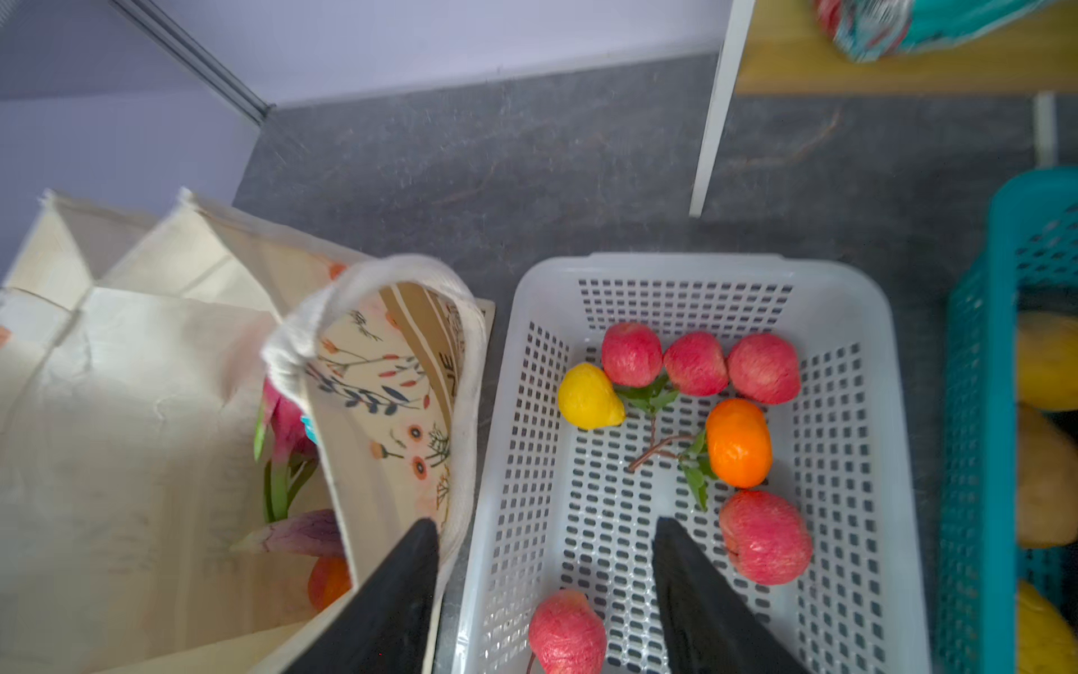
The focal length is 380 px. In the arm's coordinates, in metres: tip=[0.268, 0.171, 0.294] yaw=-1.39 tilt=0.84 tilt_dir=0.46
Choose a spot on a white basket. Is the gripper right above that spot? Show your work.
White basket: at (671, 265)
Where the gripper would land: (628, 484)
Gap right in the image ≈ 0.051 m
Gap up in the image ≈ 0.153 m
Image right, in the arm's axes = (cos(yaw), sin(yaw)) = (cos(-1.39), sin(-1.39)) = (0.180, -0.984)
Image up, in the arm's axes = (-sin(yaw), cos(yaw)) = (0.984, 0.180)
Move = gap right × image right + gap up × image up = 0.051 × (0.180, -0.984) + 0.153 × (0.984, 0.180) = (0.160, -0.023) m
Goal = tip + move = (0.268, 0.171) + (0.160, -0.023) = (0.428, 0.148) m
Length of the move = √(0.160² + (-0.023)²) = 0.162 m
Lined up (within 0.02 m)? 0.162 ≥ 0.02, so no
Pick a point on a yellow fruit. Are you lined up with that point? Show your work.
Yellow fruit: at (588, 396)
Where the gripper would land: (628, 484)
Gap right in the image ≈ -0.025 m
Gap up in the image ≈ 0.069 m
Image right, in the arm's axes = (cos(yaw), sin(yaw)) = (cos(-1.39), sin(-1.39)) = (0.180, -0.984)
Image up, in the arm's axes = (-sin(yaw), cos(yaw)) = (0.984, 0.180)
Move = gap right × image right + gap up × image up = -0.025 × (0.180, -0.984) + 0.069 × (0.984, 0.180) = (0.063, 0.037) m
Goal = tip + move = (0.268, 0.171) + (0.063, 0.037) = (0.331, 0.208) m
Length of the move = √(0.063² + 0.037²) = 0.073 m
Lined up (within 0.02 m)? 0.073 ≥ 0.02, so no
